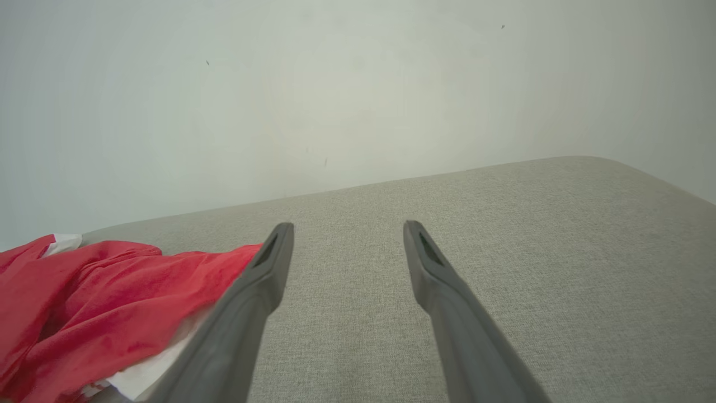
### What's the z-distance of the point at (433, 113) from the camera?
Around 0.570 m.

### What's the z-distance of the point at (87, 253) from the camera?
Around 0.286 m.

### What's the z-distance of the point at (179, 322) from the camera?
Around 0.220 m.

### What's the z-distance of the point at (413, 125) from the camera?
Around 0.583 m.

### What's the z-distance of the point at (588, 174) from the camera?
Around 0.371 m.

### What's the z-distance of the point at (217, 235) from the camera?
Around 0.390 m.

